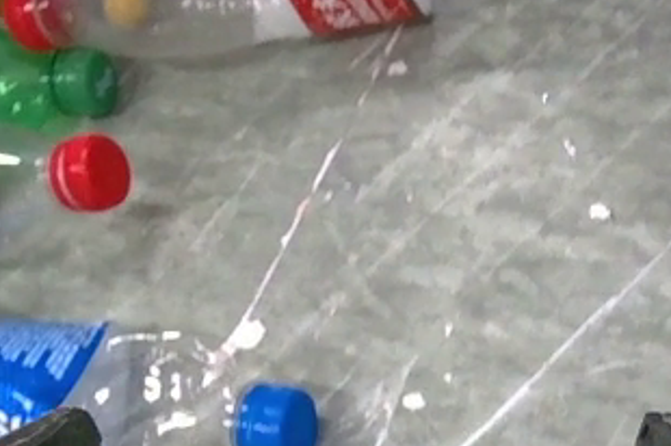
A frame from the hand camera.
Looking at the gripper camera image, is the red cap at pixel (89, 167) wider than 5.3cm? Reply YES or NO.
NO
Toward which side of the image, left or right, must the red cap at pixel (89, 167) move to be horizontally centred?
Right
